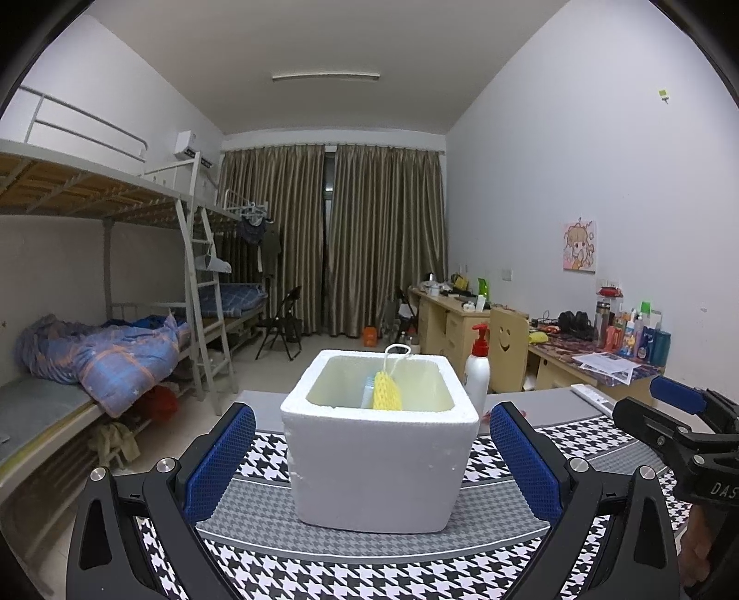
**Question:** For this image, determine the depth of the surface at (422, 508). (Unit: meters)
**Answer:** 0.235 m.

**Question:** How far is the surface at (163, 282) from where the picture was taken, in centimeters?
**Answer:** 247.0 cm.

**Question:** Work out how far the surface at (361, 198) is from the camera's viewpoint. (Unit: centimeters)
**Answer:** 361.0 cm.

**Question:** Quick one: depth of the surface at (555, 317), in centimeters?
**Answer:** 158.8 cm.

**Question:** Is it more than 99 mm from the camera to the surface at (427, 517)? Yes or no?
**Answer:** Yes.

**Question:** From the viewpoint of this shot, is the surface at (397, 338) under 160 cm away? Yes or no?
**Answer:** No.

